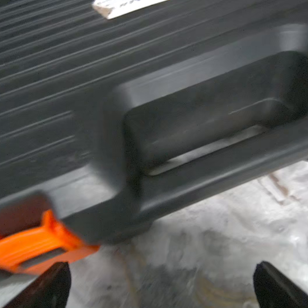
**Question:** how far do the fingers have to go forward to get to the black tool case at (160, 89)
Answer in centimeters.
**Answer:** Roughly 5.0 centimeters ahead of the tips.

